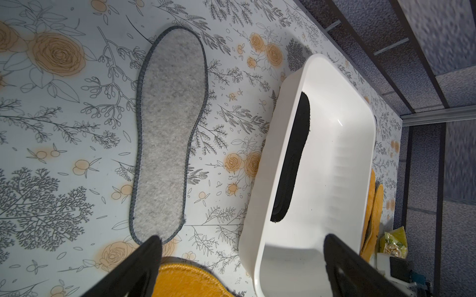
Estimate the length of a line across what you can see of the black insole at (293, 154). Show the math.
Physical span ≈ 22.6 cm
Edges: (277, 221), (308, 98)
Span in pixels = √((308 − 277)² + (221 − 98)²) = 127 px
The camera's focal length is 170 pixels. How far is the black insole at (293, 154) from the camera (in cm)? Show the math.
Distance = focal length × physical span / span in pixels = 170 × 22.6 / 127 = 30.3 cm
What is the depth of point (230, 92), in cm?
26.3
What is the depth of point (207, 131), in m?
0.243
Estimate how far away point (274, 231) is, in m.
0.297
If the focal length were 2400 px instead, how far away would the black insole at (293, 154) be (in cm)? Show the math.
Distance = focal length × physical span / span in pixels = 2400 × 22.6 / 127 = 427.1 cm
